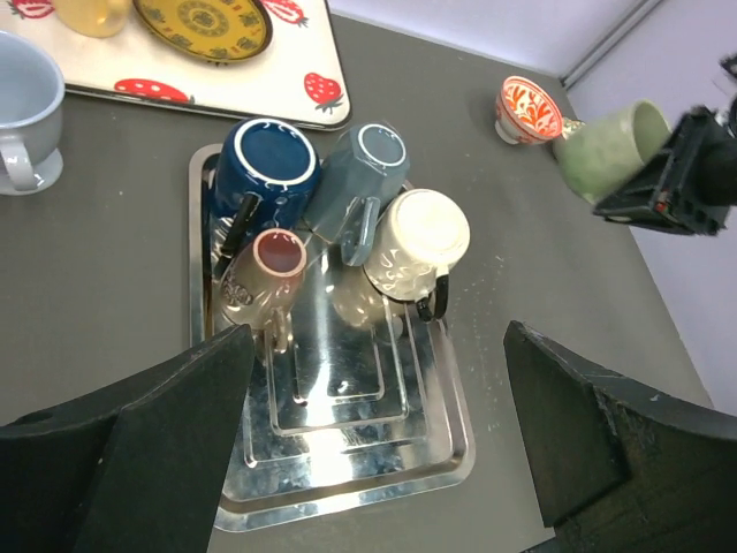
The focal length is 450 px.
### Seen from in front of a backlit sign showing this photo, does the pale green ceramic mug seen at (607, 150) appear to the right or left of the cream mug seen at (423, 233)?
right

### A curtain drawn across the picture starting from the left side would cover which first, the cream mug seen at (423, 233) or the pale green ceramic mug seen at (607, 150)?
the cream mug

